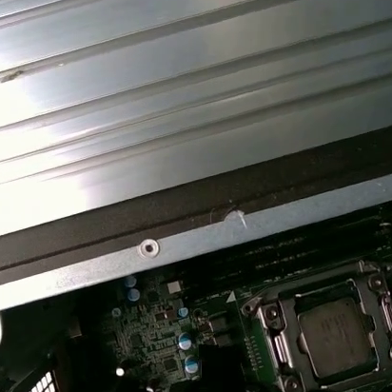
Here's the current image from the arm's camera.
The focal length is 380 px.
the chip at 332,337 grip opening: 4.0 cm
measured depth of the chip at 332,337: 23.3 cm
